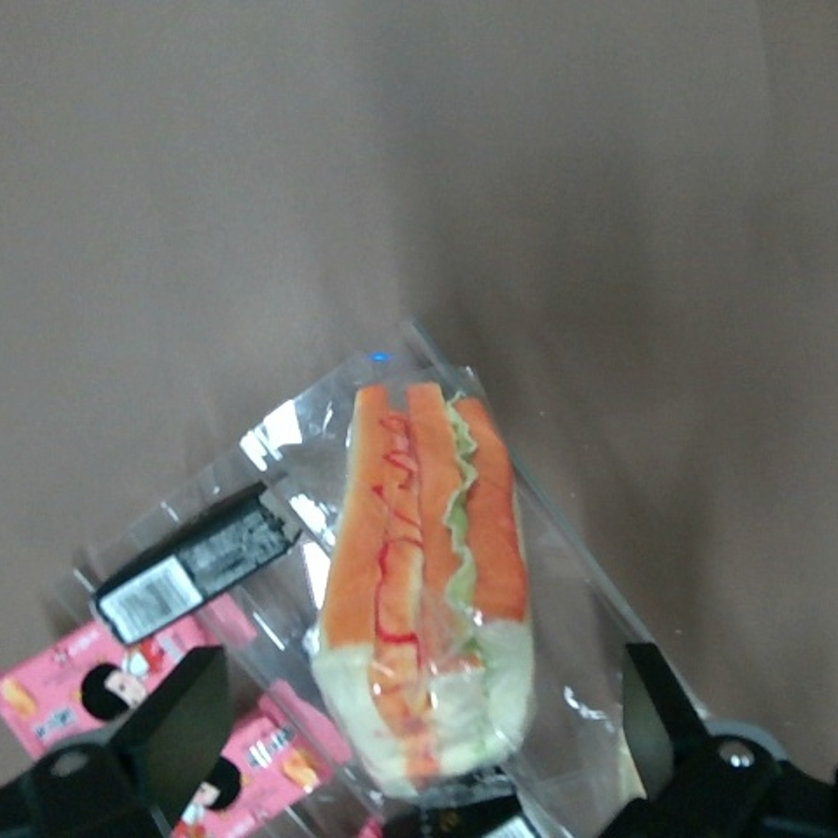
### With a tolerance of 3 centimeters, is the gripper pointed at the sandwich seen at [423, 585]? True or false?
true

